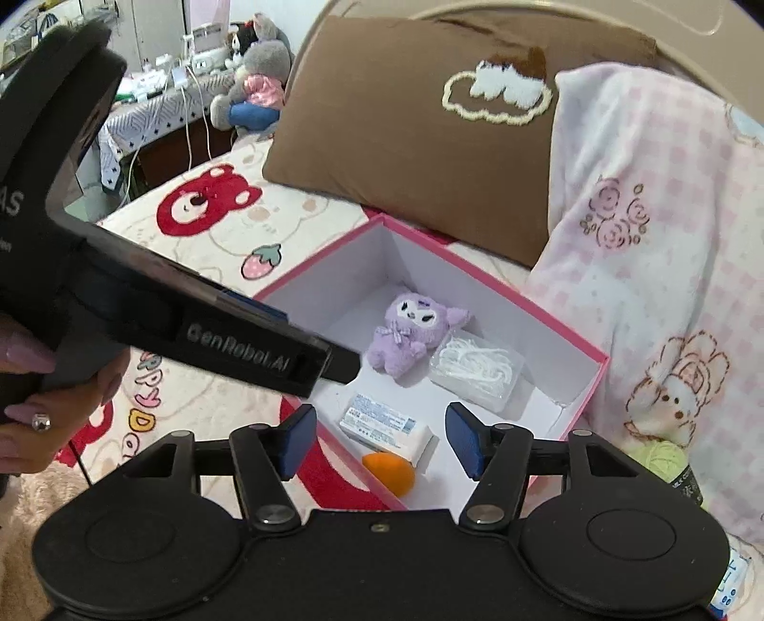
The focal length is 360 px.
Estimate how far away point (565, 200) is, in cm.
32.9
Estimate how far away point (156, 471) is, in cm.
7.3
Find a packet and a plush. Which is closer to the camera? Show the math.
Packet: at (387, 425), depth ~ 33.3 cm
Plush: at (411, 335), depth ~ 38.1 cm
Comparison: 33.3 < 38.1
Answer: packet
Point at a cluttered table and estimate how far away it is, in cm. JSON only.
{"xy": [159, 100], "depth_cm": 84.4}
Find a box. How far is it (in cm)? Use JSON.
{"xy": [502, 292], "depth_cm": 32.1}
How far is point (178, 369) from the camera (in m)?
0.407
